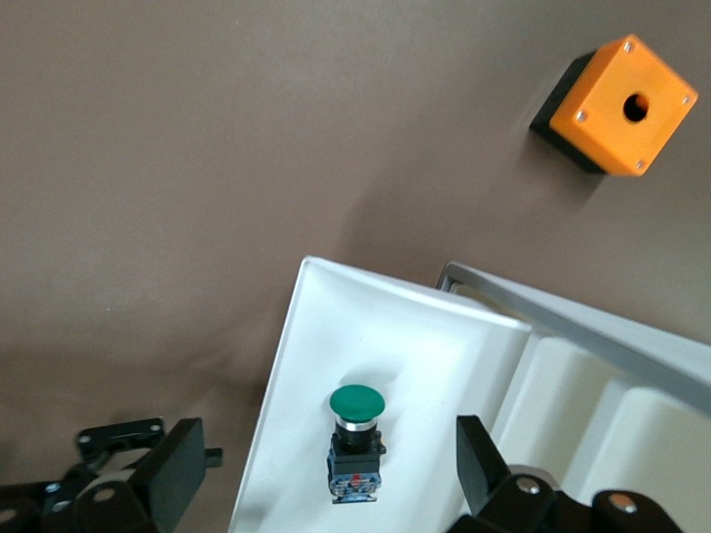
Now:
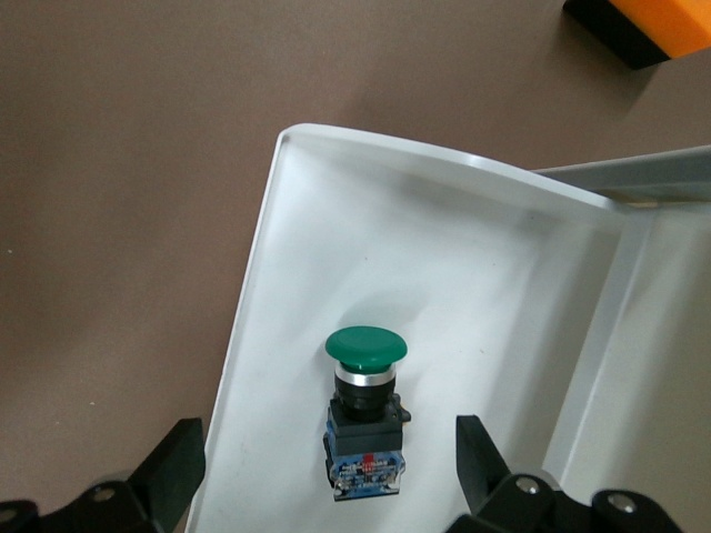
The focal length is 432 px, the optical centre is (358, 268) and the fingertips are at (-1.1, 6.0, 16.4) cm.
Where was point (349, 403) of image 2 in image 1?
[344, 440]
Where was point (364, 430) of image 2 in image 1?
[354, 458]
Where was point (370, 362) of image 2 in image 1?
[359, 416]
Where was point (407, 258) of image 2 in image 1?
[389, 339]
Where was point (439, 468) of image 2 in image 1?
[407, 483]
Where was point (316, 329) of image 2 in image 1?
[324, 386]
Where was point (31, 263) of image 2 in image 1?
[122, 319]
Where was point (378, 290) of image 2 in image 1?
[368, 360]
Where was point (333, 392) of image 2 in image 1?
[335, 428]
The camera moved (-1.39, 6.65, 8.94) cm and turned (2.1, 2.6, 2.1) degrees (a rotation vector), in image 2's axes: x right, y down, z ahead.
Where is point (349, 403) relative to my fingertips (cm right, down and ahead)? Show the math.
Same point in image 1: (344, 440)
Lens distortion: small
With the camera's turn undone = (344, 440) rotated by (-2.1, -2.6, -2.1) degrees = (331, 460)
Shift in y = 460 - 403 = 57 px
Pixels from centre = 460 - 268 = 192 px
Depth = (focal length * move down - pixels from centre * move ahead) / shift = (432 * 6.65 - 192 * 8.94) / 57 = (2872.8 - 1716.48) / 57 = 1156.32 / 57 = 20.3 cm
Right of the camera = (x - centre x) * depth / focal length = (349 - 358) * 20.3 / 432 = -0.4 cm
Down from the camera = (y - centre y) * depth / focal length = (403 - 268) * 20.3 / 432 = 6.3 cm
From the fingertips = (right, down, depth) - fingertips = (-0.4, 6.3, 20.3) - (-1.1, 6.0, 16.4) = (0.7, 0.3, 3.9) cm
Between the fingers? no
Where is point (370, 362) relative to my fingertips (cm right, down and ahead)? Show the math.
Same point in image 1: (359, 416)
Lens distortion: small
With the camera's turn undone = (359, 416) rotated by (-2.1, -2.6, -2.1) degrees = (345, 434)
Shift in y = 434 - 362 = 72 px
Pixels from centre = 434 - 268 = 166 px
Depth = (focal length * move down - pixels from centre * move ahead) / shift = (432 * 6.65 - 166 * 8.94) / 72 = (2872.8 - 1484.04) / 72 = 1388.76 / 72 = 19.3 cm
Right of the camera = (x - centre x) * depth / focal length = (370 - 358) * 19.3 / 432 = 0.5 cm
Down from the camera = (y - centre y) * depth / focal length = (362 - 268) * 19.3 / 432 = 4.2 cm
From the fingertips = (right, down, depth) - fingertips = (0.5, 4.2, 19.3) - (-1.1, 6.0, 16.4) = (1.6, -1.8, 2.9) cm
Between the fingers? no
